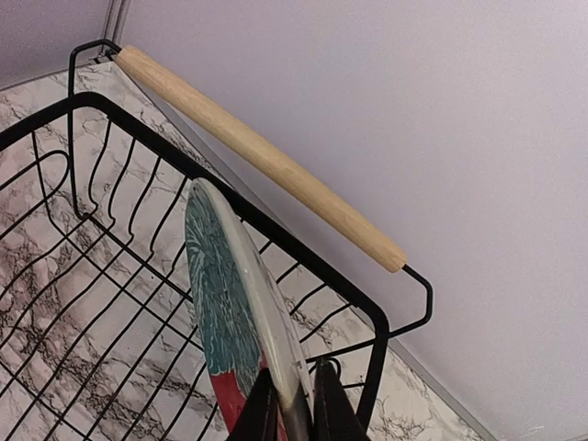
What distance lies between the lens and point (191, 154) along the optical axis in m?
0.435

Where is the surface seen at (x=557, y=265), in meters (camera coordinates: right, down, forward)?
(0.314, 0.055, 0.272)

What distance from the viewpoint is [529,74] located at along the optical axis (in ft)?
0.713

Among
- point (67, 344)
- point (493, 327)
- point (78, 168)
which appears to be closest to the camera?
point (67, 344)

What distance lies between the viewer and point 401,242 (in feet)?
1.234

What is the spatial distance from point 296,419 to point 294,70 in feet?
1.188

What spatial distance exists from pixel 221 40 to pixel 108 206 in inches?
10.38

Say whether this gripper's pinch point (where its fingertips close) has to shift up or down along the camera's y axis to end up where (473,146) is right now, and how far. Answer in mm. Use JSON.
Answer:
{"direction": "up", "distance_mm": 125}

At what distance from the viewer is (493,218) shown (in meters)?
0.299

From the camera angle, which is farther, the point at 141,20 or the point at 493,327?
the point at 141,20

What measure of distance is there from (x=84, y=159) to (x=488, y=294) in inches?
21.20

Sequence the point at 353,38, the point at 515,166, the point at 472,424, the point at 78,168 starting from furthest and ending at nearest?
the point at 472,424
the point at 78,168
the point at 353,38
the point at 515,166

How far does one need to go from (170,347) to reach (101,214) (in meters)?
0.167

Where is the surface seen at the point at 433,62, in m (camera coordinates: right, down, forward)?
(0.145, -0.155, 0.266)

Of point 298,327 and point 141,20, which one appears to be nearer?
point 298,327

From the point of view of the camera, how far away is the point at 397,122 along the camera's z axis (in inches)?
12.45

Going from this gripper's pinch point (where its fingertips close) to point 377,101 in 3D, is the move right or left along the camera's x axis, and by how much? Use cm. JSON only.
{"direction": "right", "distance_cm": 9.5}

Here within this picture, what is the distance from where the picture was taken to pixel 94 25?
43.7 cm

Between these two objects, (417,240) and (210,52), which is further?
(210,52)

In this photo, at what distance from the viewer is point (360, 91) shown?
322 mm

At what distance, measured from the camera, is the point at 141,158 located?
1.268 feet

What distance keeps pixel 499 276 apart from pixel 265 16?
426 mm

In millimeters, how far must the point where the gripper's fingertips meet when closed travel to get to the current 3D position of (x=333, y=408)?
28

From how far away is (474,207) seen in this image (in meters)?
0.308

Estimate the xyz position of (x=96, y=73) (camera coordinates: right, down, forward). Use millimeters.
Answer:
(-317, -240, 425)

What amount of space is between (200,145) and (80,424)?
1.290 ft

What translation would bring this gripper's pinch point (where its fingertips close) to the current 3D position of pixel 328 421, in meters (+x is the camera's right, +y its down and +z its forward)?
(0.007, -0.004, -0.031)
